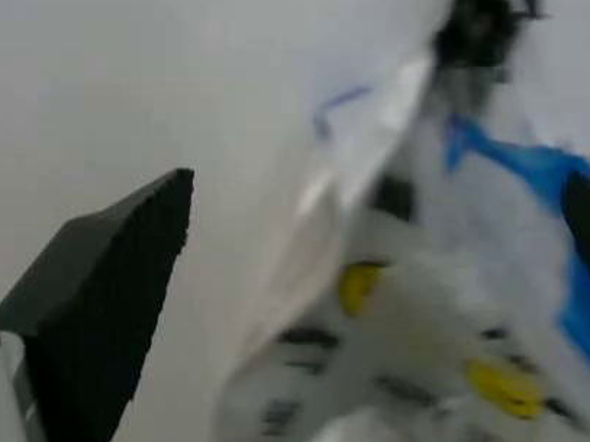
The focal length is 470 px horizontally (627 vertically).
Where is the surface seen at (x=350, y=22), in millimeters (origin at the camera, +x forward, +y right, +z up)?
(428, 52, 138)

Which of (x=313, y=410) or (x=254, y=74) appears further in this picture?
(x=313, y=410)

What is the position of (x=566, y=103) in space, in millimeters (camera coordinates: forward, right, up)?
(478, 291, 94)

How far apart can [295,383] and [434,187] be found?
21.3 centimetres

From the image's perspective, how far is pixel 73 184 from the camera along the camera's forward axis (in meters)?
0.447

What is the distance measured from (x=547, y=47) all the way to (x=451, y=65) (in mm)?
123

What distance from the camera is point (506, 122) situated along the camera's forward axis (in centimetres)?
46.2

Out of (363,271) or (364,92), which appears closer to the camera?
(364,92)

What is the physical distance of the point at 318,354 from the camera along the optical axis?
0.518 metres

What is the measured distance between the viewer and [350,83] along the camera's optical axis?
446 mm

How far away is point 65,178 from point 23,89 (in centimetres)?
6.6

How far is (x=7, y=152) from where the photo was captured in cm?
43.3

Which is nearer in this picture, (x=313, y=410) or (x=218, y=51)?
(x=218, y=51)

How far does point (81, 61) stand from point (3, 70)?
6.2cm

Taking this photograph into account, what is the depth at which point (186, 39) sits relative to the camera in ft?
1.372

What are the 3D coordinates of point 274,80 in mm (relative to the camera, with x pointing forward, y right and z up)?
(438, -18, 98)

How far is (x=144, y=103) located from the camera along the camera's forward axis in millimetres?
432

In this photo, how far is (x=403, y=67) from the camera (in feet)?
1.464

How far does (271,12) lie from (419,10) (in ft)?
0.457

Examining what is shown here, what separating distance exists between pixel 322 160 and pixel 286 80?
2.88 inches

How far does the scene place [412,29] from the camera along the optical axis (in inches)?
17.15
